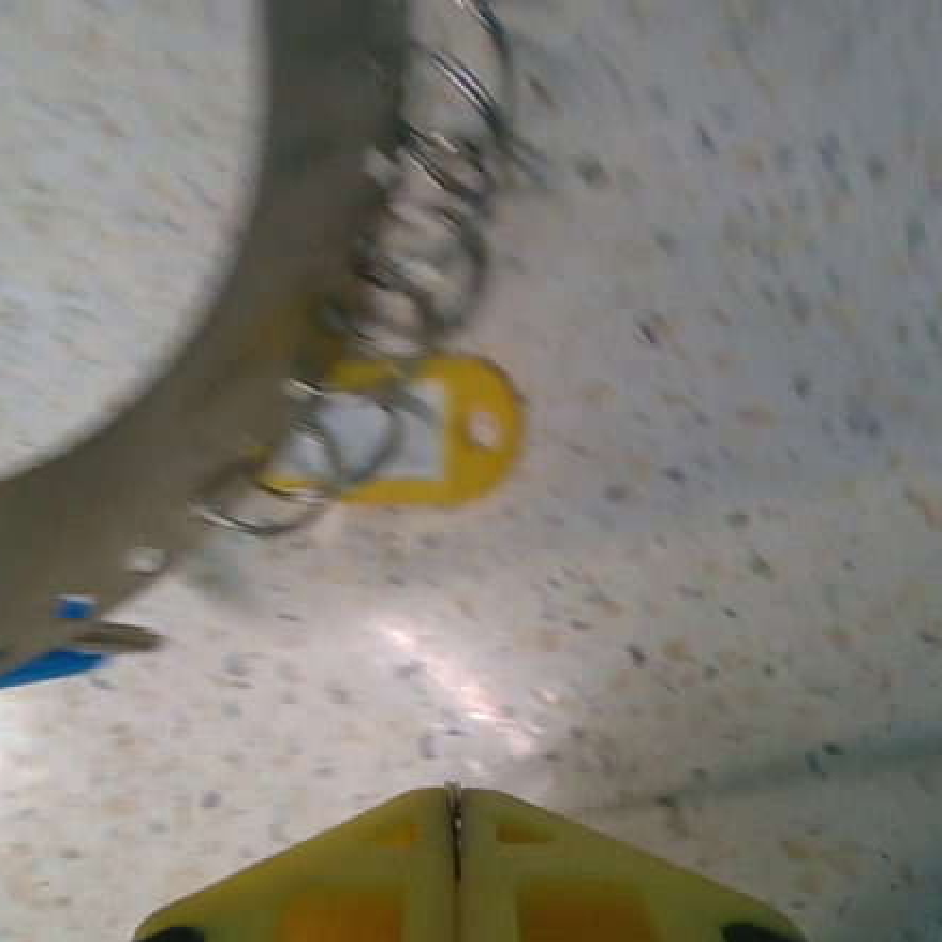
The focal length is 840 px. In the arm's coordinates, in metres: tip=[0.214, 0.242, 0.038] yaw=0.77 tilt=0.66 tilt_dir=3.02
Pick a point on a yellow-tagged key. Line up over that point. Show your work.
Yellow-tagged key: at (460, 406)
Going straight down, the gripper lands at: (548, 774)
Offset right in the picture ~ -0.012 m
Offset up in the picture ~ 0.054 m
Picture right, in the arm's axes = (cos(yaw), sin(yaw)) = (cos(0.77), sin(0.77)) = (0.718, 0.696)
Picture up, in the arm's axes = (-sin(yaw), cos(yaw)) = (-0.696, 0.718)
Move = offset right * picture right + offset up * picture up = -0.012 * (0.718, 0.696) + 0.054 * (-0.696, 0.718) = (-0.046, 0.030) m
Target = tip + move = (0.214, 0.242) + (-0.046, 0.030) = (0.168, 0.272) m
Length of the move = sqrt((-0.046)**2 + 0.030**2) = 0.055 m
Lined up before the move (within 0.02 m)? 0.055 >= 0.02, so no
